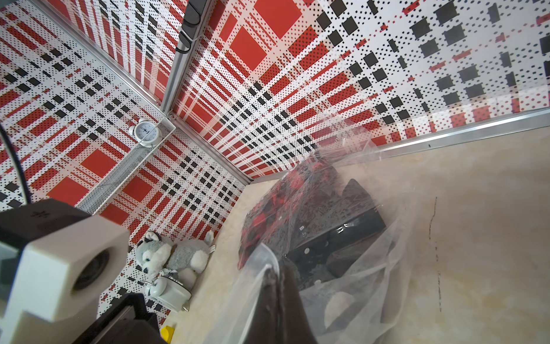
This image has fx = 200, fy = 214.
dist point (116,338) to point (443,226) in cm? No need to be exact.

36

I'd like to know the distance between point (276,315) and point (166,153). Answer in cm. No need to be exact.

87

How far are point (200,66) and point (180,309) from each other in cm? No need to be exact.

69

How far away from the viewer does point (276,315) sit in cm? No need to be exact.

7

